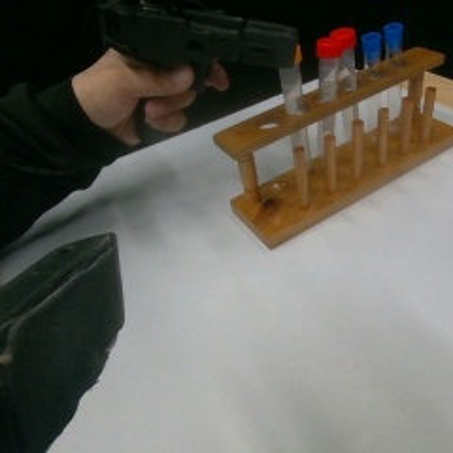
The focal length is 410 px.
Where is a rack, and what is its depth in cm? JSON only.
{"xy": [280, 204], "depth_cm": 36.8}
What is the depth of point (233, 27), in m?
0.314
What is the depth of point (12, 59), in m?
0.469
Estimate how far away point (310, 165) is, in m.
0.407
